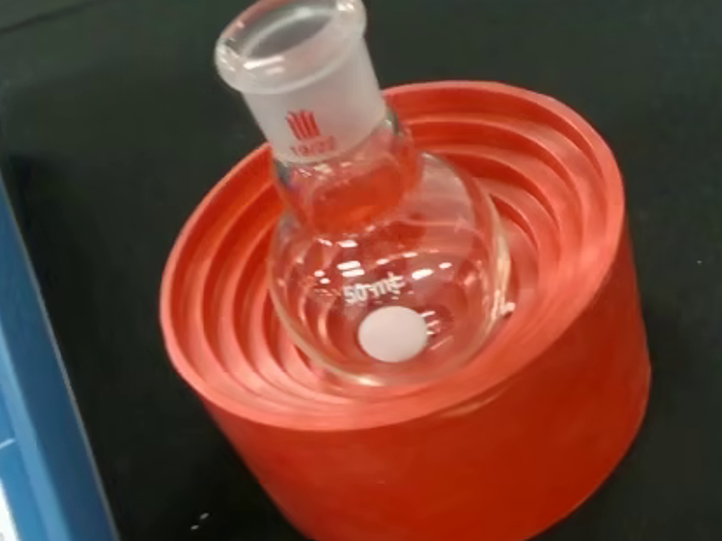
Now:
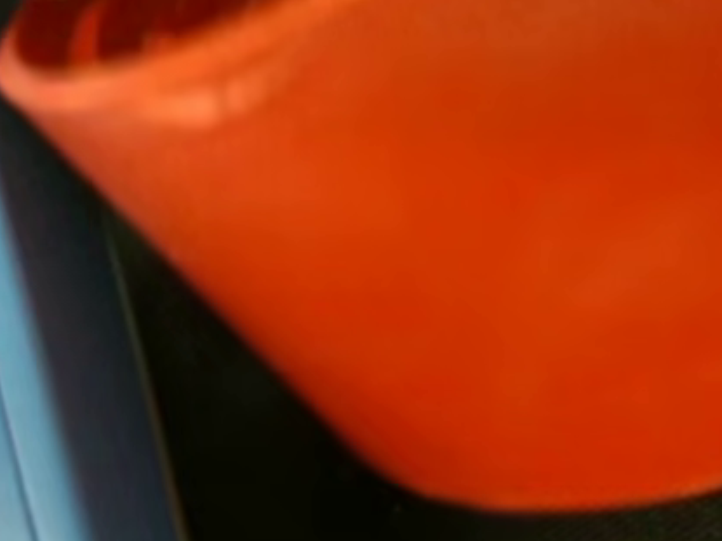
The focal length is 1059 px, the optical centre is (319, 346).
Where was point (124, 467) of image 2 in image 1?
out of view
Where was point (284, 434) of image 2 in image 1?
out of view
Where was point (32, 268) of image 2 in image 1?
out of view
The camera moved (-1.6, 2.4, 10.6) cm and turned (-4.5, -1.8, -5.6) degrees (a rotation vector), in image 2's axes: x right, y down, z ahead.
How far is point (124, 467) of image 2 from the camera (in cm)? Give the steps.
Match in image 1: out of view, so can't triangulate
Depth by eye ≈ 8.7 cm
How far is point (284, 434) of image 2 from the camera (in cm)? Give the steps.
Match in image 1: out of view, so can't triangulate
Depth by eye ≈ 12.3 cm
